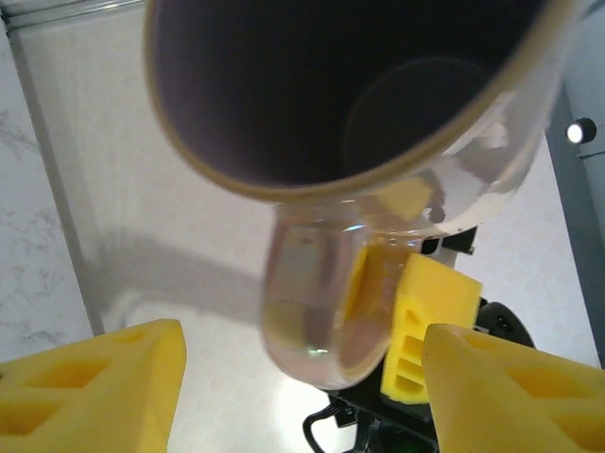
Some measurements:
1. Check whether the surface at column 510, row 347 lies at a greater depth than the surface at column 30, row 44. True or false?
false
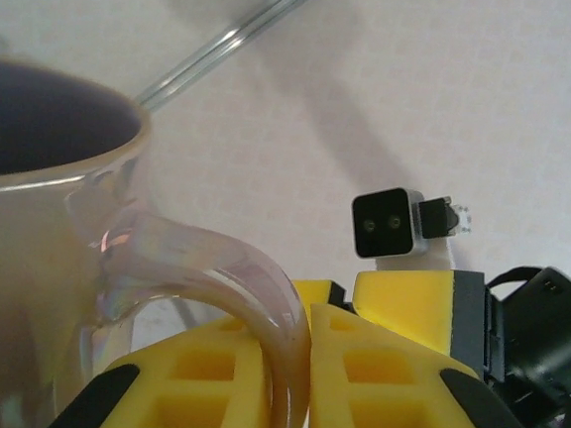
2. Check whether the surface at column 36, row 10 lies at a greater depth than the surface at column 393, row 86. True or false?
false
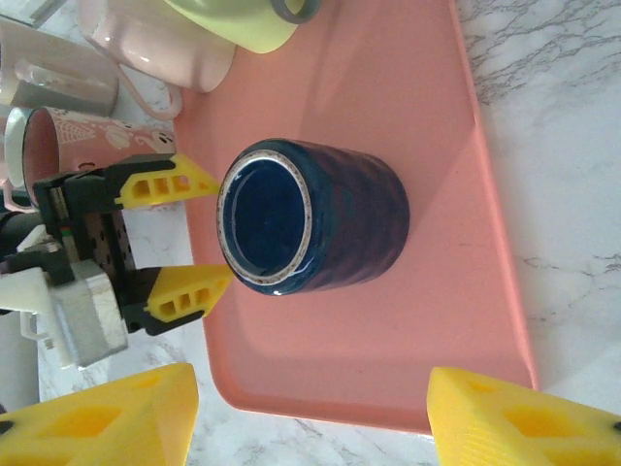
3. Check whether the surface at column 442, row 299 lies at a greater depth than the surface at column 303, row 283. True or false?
true
